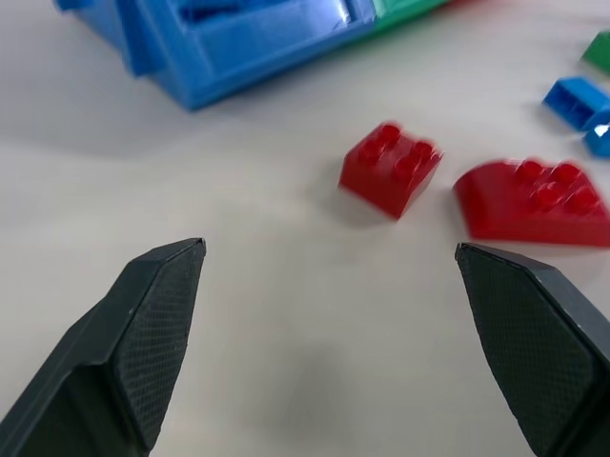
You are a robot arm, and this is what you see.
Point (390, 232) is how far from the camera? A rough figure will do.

About 15cm from the camera.

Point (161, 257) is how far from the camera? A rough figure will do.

About 8cm from the camera.

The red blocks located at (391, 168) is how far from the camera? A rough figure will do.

About 15cm from the camera.

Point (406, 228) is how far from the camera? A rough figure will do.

About 15cm from the camera.

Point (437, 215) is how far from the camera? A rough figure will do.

About 16cm from the camera.

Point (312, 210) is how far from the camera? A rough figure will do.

About 16cm from the camera.

